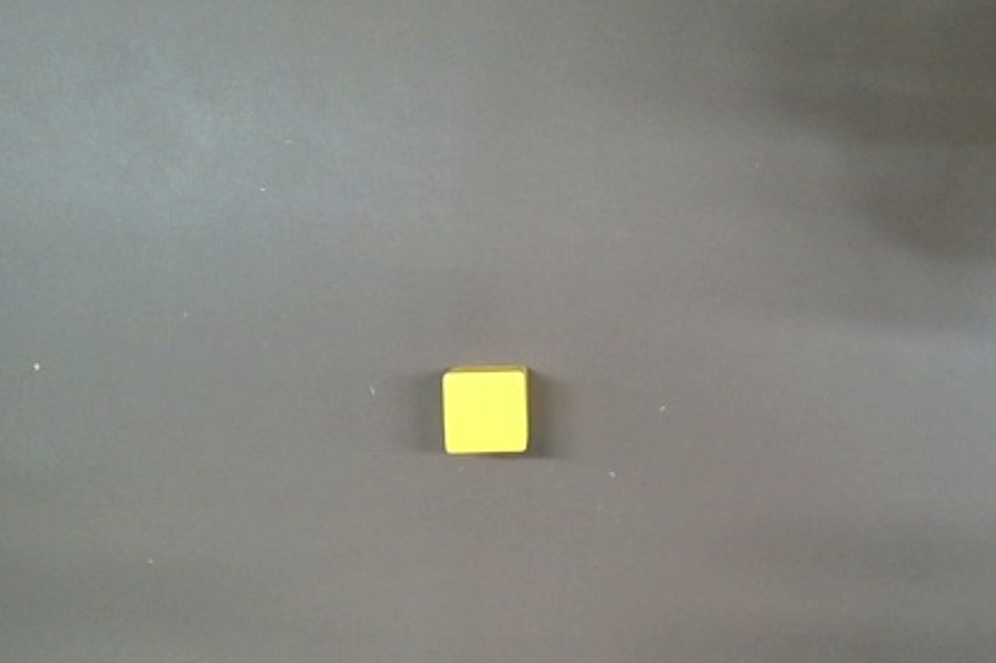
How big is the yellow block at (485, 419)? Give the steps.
Physical span ≈ 5.2 cm
Edge pixels: (485, 366), (485, 452)
Span in the image = 452 − 366 = 86 px
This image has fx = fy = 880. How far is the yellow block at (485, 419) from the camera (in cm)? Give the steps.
Depth = focal length × physical span / span in the image = 880 × 5.2 / 86 = 53.2 cm
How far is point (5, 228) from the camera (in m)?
0.560
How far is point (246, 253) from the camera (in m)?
0.565
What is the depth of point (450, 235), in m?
0.564
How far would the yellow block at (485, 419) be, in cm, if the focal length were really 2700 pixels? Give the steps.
Depth = focal length × physical span / span in the image = 2700 × 5.2 / 86 = 163.3 cm
